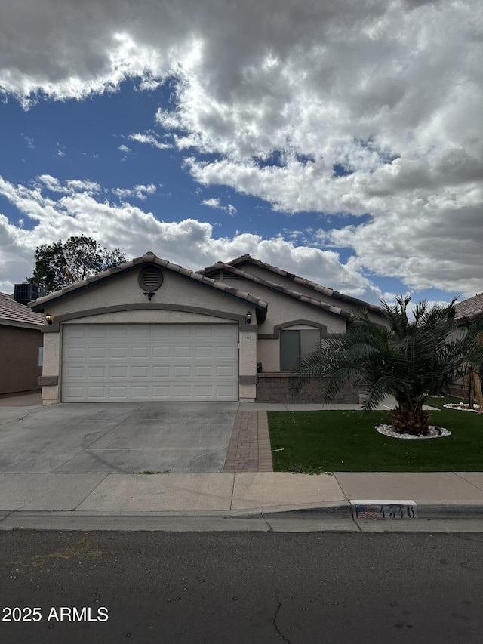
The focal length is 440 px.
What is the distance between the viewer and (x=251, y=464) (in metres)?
7.41

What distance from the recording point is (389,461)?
7406 millimetres

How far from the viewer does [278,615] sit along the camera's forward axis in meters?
3.43

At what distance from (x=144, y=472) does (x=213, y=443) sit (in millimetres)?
1977

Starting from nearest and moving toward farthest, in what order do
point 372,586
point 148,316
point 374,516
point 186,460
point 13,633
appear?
point 13,633 < point 372,586 < point 374,516 < point 186,460 < point 148,316

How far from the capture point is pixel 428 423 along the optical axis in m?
9.34

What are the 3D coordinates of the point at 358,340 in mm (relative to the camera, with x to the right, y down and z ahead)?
(2481, 402, 9398)

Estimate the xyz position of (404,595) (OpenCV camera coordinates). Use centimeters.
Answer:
(137, 229, 370)

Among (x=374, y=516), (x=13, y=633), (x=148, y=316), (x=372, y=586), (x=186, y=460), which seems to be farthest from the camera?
(x=148, y=316)

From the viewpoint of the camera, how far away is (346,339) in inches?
378

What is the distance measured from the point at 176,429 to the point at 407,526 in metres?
5.86

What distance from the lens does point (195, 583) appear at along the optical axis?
3920mm

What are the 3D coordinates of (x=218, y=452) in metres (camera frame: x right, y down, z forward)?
(-0.43, 2.41, 8.16)

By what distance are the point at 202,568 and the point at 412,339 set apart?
20.5ft

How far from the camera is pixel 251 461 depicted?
755 cm

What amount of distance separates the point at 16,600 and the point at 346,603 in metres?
2.71

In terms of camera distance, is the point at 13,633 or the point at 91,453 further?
the point at 91,453

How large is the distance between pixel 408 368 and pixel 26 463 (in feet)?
24.2

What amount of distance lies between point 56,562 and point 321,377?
252 inches

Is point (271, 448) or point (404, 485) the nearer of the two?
point (404, 485)

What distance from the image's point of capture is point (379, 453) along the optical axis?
793 cm

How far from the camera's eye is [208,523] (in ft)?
17.4
